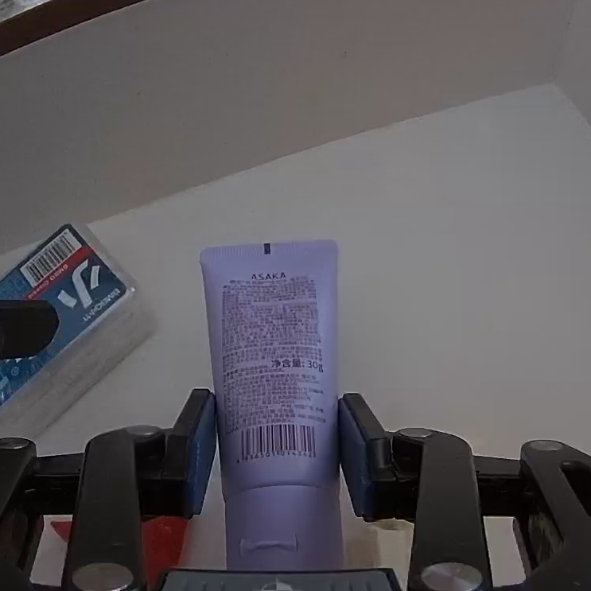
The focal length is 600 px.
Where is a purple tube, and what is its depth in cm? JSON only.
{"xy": [270, 297], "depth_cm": 14.0}
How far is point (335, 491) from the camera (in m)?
0.127
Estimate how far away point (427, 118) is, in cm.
27.7
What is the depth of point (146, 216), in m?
0.272
